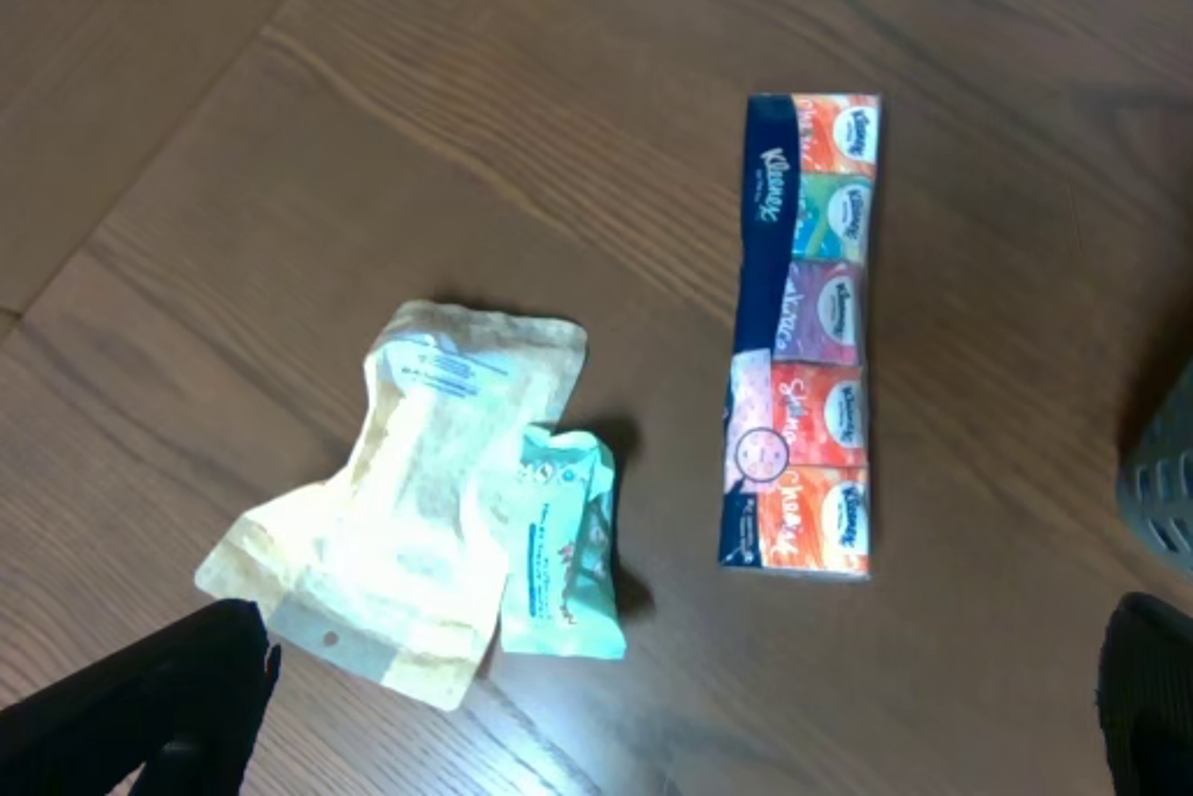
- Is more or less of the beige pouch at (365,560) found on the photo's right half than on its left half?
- less
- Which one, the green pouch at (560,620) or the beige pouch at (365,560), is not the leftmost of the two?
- the green pouch
